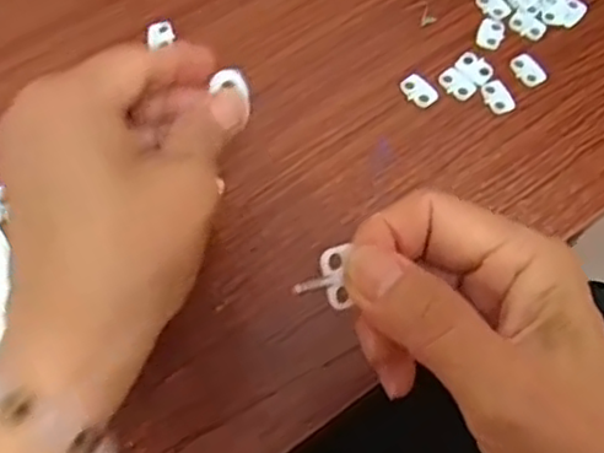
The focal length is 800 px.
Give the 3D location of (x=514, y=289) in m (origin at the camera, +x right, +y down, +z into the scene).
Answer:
(0.065, 0.019, 0.241)

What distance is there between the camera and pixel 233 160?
0.38m

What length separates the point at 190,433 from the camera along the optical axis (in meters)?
0.33

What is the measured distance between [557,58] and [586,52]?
1.7cm

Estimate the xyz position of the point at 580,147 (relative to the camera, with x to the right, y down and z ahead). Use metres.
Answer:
(0.136, -0.039, 0.383)

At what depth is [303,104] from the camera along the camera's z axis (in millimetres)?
392

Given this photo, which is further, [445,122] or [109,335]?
[445,122]

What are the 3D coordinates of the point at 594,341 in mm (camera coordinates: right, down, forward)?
(89, 35, 238)

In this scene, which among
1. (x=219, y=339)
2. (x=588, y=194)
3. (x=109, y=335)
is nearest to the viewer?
(x=109, y=335)

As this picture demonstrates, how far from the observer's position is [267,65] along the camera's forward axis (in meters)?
0.40

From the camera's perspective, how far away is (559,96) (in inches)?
15.56

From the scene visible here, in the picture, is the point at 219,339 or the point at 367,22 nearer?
the point at 219,339

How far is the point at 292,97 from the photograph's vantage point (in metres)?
0.39

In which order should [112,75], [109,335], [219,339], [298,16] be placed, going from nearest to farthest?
[109,335], [112,75], [219,339], [298,16]

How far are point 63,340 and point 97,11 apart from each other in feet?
0.79

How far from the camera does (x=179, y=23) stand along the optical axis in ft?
1.35

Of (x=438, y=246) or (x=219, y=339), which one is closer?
(x=438, y=246)

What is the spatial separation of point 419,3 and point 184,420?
9.66 inches

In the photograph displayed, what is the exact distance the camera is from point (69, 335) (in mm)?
237

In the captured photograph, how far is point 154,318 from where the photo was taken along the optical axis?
0.833 feet

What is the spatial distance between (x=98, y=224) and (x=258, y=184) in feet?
0.44

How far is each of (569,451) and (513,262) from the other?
58 mm
